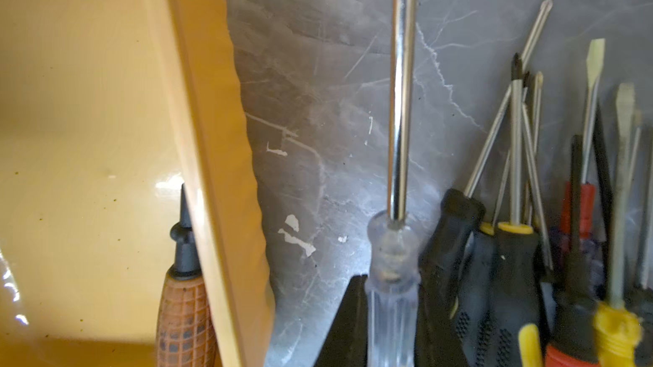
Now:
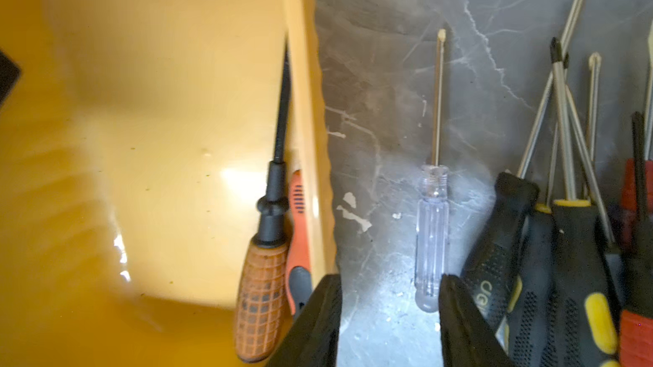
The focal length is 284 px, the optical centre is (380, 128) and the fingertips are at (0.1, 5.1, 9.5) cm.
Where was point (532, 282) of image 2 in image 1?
[468, 304]
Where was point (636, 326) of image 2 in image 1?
[557, 363]
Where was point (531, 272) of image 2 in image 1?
[468, 294]
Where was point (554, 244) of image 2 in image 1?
[493, 268]
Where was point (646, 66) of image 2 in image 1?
[584, 88]
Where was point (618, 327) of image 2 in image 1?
[544, 360]
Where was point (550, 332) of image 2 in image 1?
[479, 360]
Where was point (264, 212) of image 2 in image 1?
[179, 240]
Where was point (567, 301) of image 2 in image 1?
[500, 331]
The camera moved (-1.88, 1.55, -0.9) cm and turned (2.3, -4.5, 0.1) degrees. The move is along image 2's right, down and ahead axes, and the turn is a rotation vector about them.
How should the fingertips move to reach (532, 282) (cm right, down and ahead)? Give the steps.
In image 1: (468, 304)
Lens distortion: small
Without the rotation = (468, 304) rotated by (-2.3, 4.5, -0.1) degrees = (496, 325)
Shift in y = 325 − 282 = 43 px
Pixels from centre = 325 − 128 = 197 px
Depth = (focal length × move down − pixels from centre × move ahead) ÷ shift = (284 × 1.55 − 197 × (-0.9)) ÷ 43 = (440.2 − (-177.3)) ÷ 43 = 617.5 ÷ 43 = 14.4 cm
Right of the camera ≈ 7.8 cm
Down from the camera ≈ 7.4 cm
Offset = (right, down, depth) − fingertips = (7.8, 7.4, 14.4) − (0.1, 5.1, 9.5) = (7.7, 2.3, 4.9) cm
Between the fingers? no
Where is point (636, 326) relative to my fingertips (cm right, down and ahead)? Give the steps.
In image 1: (557, 363)
Lens distortion: small
Without the rotation = (557, 363) rotated by (-2.3, 4.5, -0.1) degrees = (597, 397)
Shift in y = 397 − 326 = 71 px
Pixels from centre = 397 − 128 = 269 px
Depth = (focal length × move down − pixels from centre × move ahead) ÷ shift = (284 × 1.55 − 269 × (-0.9)) ÷ 71 = (440.2 − (-242.1)) ÷ 71 = 682.3 ÷ 71 = 9.6 cm
Right of the camera ≈ 8.7 cm
Down from the camera ≈ 6.3 cm
Offset = (right, down, depth) − fingertips = (8.7, 6.3, 9.6) − (0.1, 5.1, 9.5) = (8.6, 1.2, 0.1) cm
Between the fingers? no
